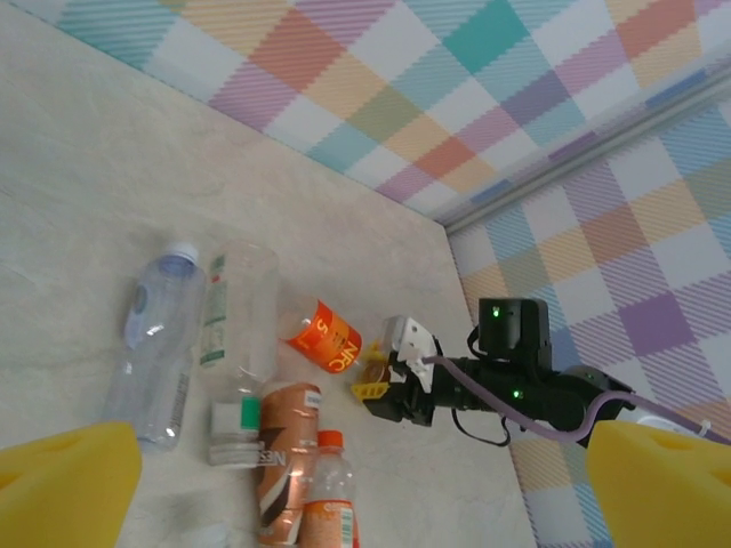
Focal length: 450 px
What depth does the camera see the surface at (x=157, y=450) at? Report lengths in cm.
36.3
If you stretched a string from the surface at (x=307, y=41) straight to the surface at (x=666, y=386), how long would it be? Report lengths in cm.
74.5
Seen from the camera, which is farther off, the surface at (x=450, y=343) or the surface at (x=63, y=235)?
surface at (x=450, y=343)
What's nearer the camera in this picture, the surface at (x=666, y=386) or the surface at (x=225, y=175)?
surface at (x=225, y=175)
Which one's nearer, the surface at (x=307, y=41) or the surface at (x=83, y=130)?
surface at (x=83, y=130)
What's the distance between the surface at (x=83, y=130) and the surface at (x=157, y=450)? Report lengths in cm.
30.7
